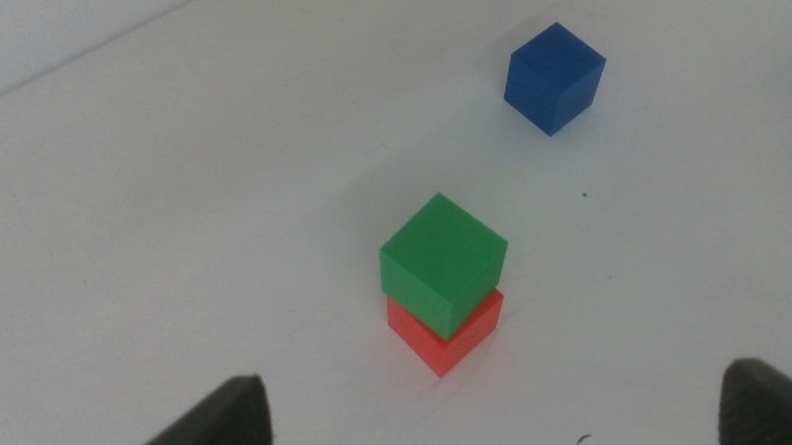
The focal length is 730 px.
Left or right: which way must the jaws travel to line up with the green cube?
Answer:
left
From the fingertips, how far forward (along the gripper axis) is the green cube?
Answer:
251 mm
